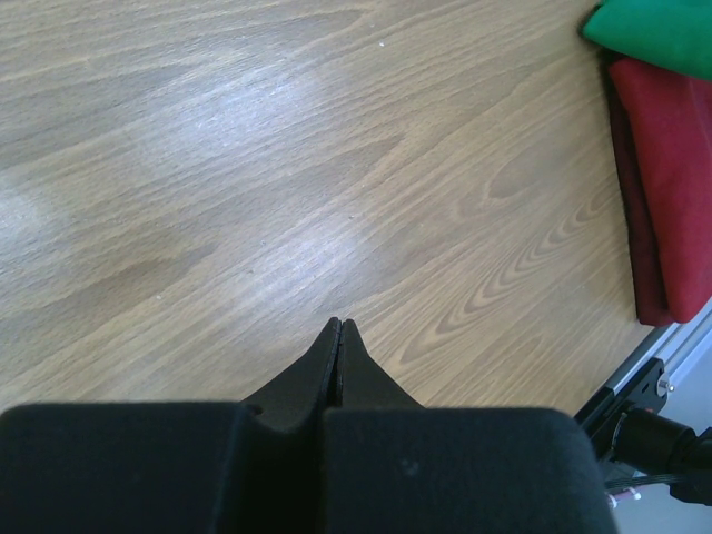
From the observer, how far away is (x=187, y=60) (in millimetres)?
201

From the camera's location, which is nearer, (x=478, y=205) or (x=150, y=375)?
(x=150, y=375)

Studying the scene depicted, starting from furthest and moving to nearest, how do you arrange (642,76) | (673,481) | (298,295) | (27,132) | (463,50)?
(673,481) > (642,76) > (463,50) > (298,295) > (27,132)

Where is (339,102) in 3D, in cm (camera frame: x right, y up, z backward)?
(-1.1, 9.6, -24.6)

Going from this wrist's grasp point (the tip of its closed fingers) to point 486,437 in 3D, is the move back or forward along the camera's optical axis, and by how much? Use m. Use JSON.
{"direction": "back", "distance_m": 0.117}

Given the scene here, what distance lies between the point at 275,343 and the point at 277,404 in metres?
0.173

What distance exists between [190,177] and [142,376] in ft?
0.327

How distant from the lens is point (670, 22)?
0.317 metres

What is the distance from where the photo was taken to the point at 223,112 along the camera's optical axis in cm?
21.3

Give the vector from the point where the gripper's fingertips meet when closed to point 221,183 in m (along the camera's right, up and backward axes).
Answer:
(-0.062, 0.063, -0.068)

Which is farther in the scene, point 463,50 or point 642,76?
point 642,76

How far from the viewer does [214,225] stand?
0.717 ft

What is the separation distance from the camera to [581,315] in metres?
0.412

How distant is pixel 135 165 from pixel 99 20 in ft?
0.196

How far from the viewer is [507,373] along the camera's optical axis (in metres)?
0.364

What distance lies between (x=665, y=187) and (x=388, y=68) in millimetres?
279

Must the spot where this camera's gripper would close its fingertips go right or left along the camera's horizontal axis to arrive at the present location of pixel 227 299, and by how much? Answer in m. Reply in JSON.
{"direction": "left", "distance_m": 0.062}

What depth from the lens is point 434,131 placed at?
0.285 m

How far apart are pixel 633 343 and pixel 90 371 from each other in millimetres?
513

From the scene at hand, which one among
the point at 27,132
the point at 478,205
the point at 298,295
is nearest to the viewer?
the point at 27,132

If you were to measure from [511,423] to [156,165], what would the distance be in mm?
208

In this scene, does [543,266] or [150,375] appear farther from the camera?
[543,266]

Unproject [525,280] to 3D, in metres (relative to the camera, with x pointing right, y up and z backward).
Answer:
(0.138, -0.007, -0.359)

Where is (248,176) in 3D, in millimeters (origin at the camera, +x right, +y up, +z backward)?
(-57, 49, -224)

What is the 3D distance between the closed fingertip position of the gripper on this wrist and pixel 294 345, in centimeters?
11.1

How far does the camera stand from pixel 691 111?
35.5 cm

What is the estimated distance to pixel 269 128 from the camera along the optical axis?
226 mm
